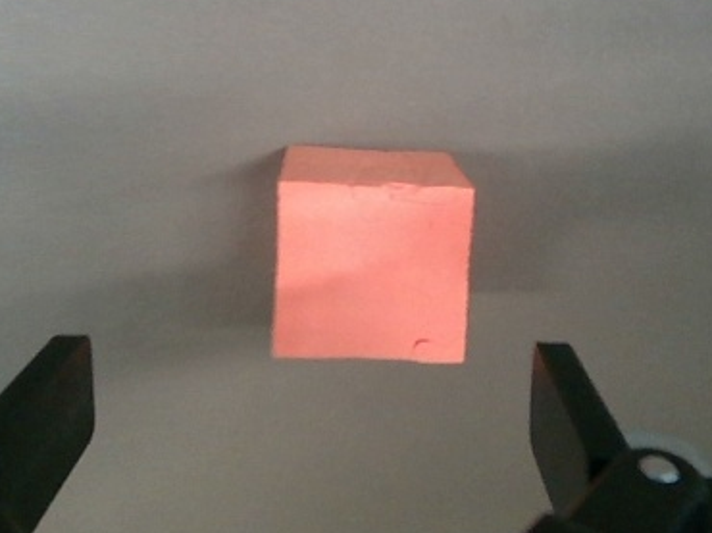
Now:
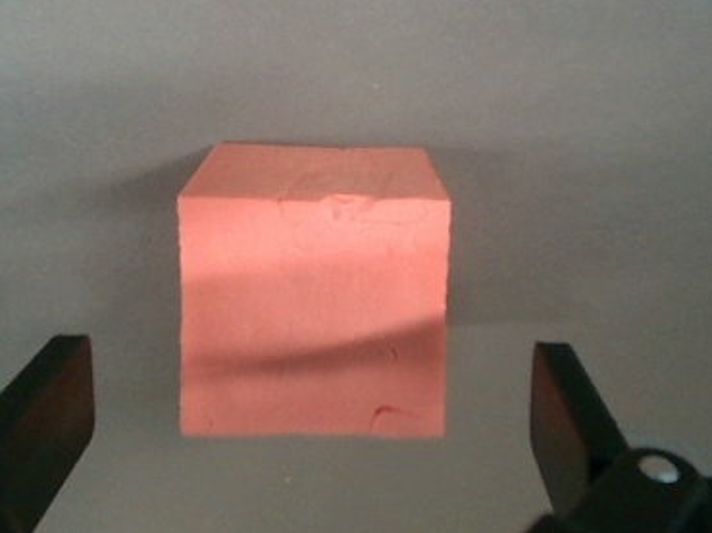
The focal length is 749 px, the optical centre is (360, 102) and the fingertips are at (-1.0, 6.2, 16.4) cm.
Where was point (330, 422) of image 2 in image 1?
[381, 350]
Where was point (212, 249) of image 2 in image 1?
[302, 220]
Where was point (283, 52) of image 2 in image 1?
[342, 74]
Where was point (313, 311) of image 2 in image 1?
[372, 267]
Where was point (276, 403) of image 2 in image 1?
[342, 334]
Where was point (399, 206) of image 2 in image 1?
[437, 192]
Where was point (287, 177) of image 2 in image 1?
[351, 170]
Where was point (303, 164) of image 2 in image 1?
[359, 161]
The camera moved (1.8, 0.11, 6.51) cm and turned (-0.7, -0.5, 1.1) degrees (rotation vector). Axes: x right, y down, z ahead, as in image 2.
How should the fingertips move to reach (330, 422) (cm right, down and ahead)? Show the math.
Match in image 1: (381, 350)
Lens distortion: small
Corrected for the turn = (381, 350) rotated by (0.7, 0.5, -1.1) degrees = (392, 339)
Parallax in y = 339 - 422 = -83 px
Pixels from centre = 339 - 102 = 237 px
Depth = (focal length · move down - pixels from centre · move ahead) / parallax = (749 · 0.11 - 237 · 6.51) / (-83) = (82.39 - 1542.87) / (-83) = -1460.48 / (-83) = 17.6 cm
Right of the camera = (x - centre x) · depth / focal length = (330 - 360) · 17.6 / 749 = -0.7 cm
Down from the camera = (y - centre y) · depth / focal length = (422 - 102) · 17.6 / 749 = 7.5 cm
From the fingertips = (right, down, depth) - fingertips = (-0.7, 7.5, 17.6) - (-1.0, 6.2, 16.4) = (0.3, 1.3, 1.2) cm
Between the fingers? maybe
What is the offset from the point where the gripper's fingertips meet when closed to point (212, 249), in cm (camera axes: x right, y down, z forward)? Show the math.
Match in image 1: (302, 220)
Lens distortion: small
Corrected for the turn = (302, 220) rotated by (0.7, 0.5, -1.1) degrees = (311, 212)
Parallax in x = 311 - 212 = 99 px
Pixels from centre = 311 - 360 = -49 px
Depth = (focal length · move right - pixels from centre · move ahead) / parallax = (749 · 1.8 - (-49) · 6.51) / 99 = (1348.2 - (-318.99)) / 99 = 1667.19 / 99 = 16.8 cm
Right of the camera = (x - centre x) · depth / focal length = (212 - 360) · 16.8 / 749 = -3.3 cm
Down from the camera = (y - centre y) · depth / focal length = (249 - 102) · 16.8 / 749 = 3.3 cm
From the fingertips = (right, down, depth) - fingertips = (-3.3, 3.3, 16.8) - (-1.0, 6.2, 16.4) = (-2.3, -2.9, 0.4) cm
Between the fingers? no
